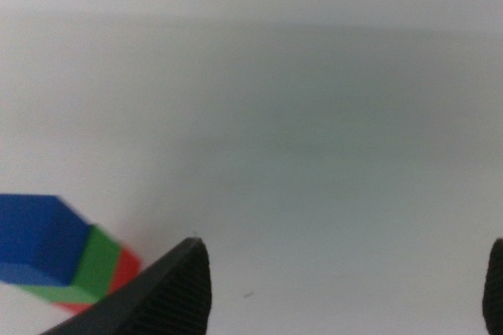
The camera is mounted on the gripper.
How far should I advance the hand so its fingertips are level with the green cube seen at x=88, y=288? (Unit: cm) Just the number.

19.4

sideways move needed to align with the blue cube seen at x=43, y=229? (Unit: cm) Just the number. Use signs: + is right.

-19.1

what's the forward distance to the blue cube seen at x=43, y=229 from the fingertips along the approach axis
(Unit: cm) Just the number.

16.5

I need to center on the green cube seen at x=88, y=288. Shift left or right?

left

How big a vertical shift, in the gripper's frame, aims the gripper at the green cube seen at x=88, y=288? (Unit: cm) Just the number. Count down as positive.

14.7

